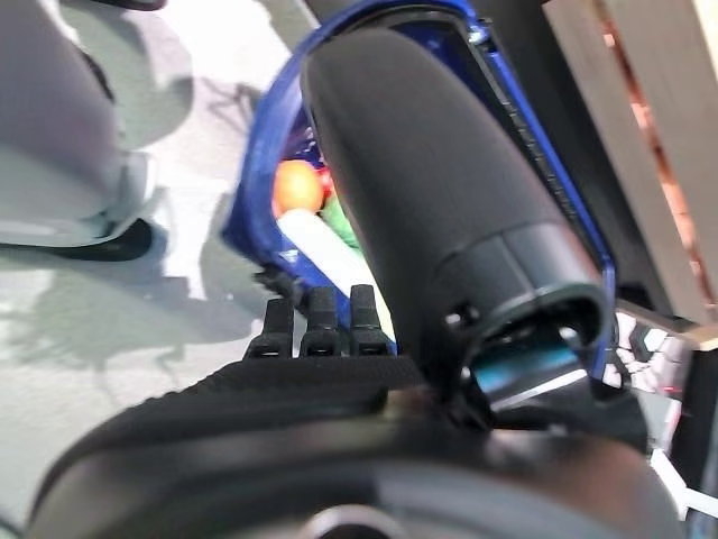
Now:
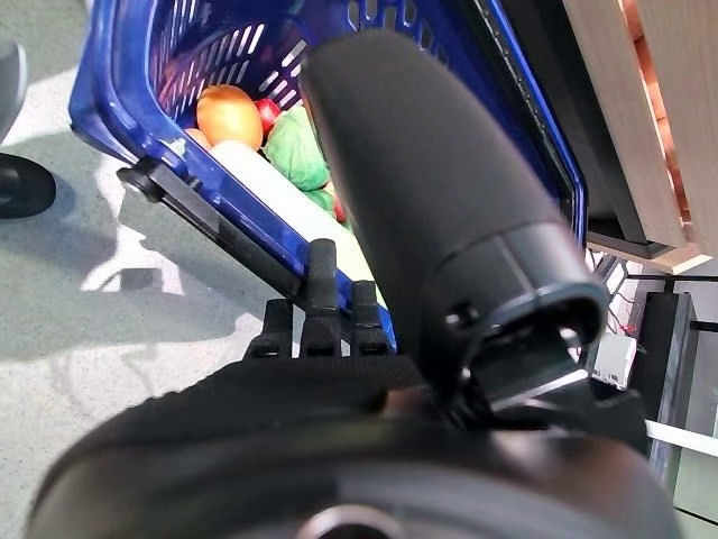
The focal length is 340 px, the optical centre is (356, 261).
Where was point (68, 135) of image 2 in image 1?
[167, 195]
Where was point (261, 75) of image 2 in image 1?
hidden
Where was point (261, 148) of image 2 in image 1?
[320, 211]
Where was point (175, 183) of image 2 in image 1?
[280, 281]
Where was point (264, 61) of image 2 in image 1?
hidden
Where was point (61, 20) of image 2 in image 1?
[169, 104]
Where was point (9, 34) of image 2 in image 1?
[129, 114]
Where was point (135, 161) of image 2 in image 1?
[252, 262]
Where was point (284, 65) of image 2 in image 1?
hidden
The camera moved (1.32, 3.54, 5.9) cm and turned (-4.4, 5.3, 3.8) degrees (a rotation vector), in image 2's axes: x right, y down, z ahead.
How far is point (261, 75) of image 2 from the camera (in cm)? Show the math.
In image 1: hidden, so can't triangulate
Depth by eye ~ 42.2 cm
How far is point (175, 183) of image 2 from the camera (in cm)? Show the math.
In image 1: (280, 281)
Lens distortion: small
Without the rotation = (280, 281) rotated by (4.4, -5.3, -3.8) degrees = (247, 261)
Shift in y = 261 - 183 = 78 px
Pixels from centre = 261 - 261 = 0 px
Depth = (focal length * move down - pixels from centre * move ahead) / shift = (340 * 3.54 - 0 * 5.9) / 78 = (1203.6 - 0) / 78 = 1203.6 / 78 = 15.4 cm
